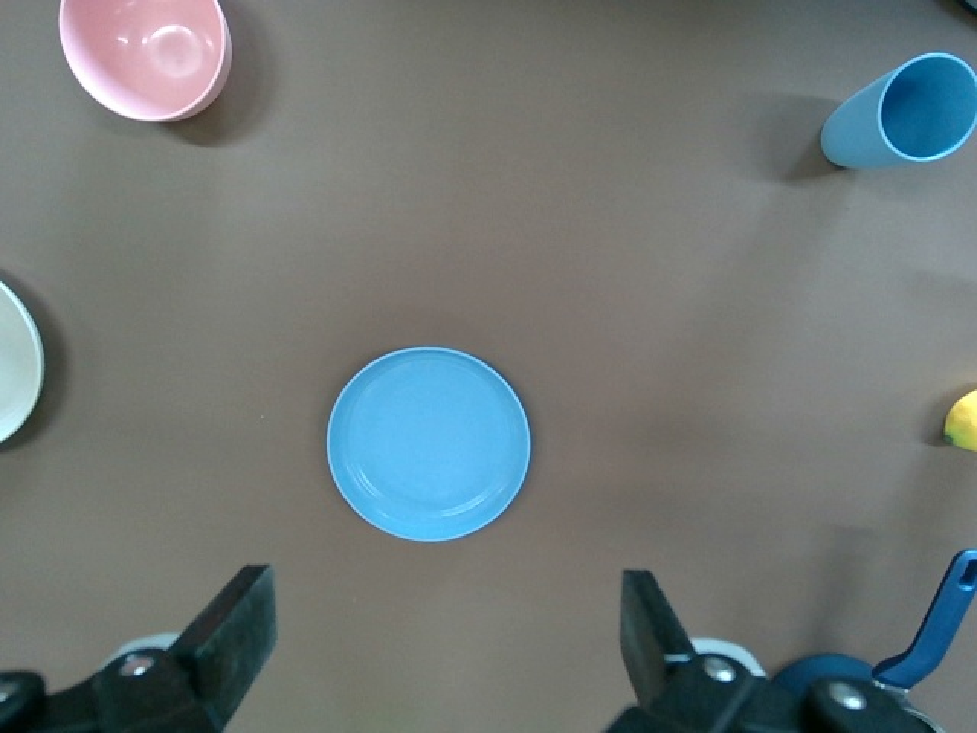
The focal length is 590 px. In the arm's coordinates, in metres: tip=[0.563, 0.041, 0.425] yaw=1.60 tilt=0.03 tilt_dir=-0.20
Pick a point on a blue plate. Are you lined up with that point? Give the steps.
Blue plate: at (429, 443)
Where the gripper would land: (480, 366)
Error right in the picture ≈ -0.052 m
Error up in the picture ≈ -0.080 m
Picture right, in the arm's axes = (cos(yaw), sin(yaw)) = (cos(1.60), sin(1.60)) = (-0.029, 1.000)
Picture up, in the arm's axes = (-sin(yaw), cos(yaw)) = (-1.000, -0.029)
Move = error right × picture right + error up × picture up = -0.052 × (-0.029, 1.000) + (-0.080) × (-1.000, -0.029) = (0.082, -0.050) m
Target = tip + move = (0.563, 0.041) + (0.082, -0.050) = (0.645, -0.009) m
Length of the move = √(0.082² + (-0.050)²) = 0.096 m
Lined up (within 0.02 m)? 0.096 ≥ 0.02, so no
